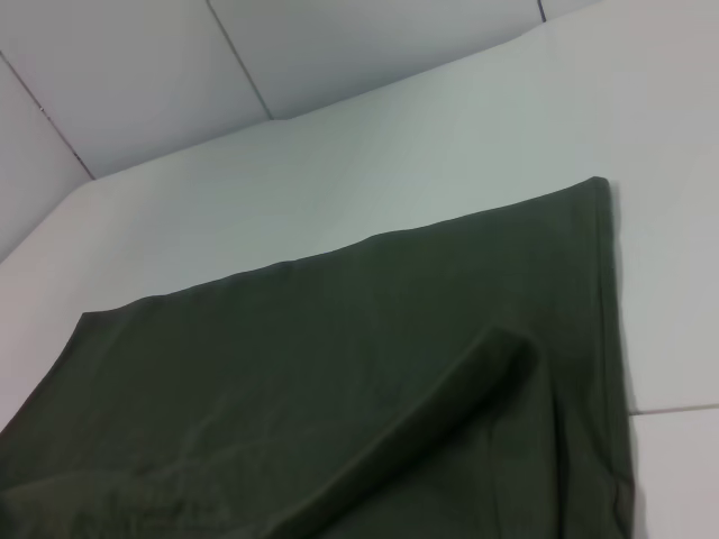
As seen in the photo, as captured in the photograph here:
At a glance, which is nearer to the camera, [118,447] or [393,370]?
[393,370]

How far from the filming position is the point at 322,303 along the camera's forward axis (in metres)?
0.525

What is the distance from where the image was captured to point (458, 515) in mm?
325

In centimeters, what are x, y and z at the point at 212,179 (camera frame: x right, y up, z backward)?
(-19.4, 11.7, -86.4)

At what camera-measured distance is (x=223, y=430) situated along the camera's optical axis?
455mm

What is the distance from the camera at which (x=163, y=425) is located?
0.490 m

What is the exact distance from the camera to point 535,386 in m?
0.356

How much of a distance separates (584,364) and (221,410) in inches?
9.73

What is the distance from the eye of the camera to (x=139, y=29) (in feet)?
2.972

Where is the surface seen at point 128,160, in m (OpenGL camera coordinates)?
(-0.368, 0.173, -1.062)

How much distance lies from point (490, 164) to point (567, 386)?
0.900 ft

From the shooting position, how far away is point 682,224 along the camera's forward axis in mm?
421

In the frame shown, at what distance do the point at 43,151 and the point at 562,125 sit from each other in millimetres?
805

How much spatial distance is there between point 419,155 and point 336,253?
0.147 meters

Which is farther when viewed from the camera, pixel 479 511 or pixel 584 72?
pixel 584 72

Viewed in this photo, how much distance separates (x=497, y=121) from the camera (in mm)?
645

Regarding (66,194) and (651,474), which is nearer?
(651,474)
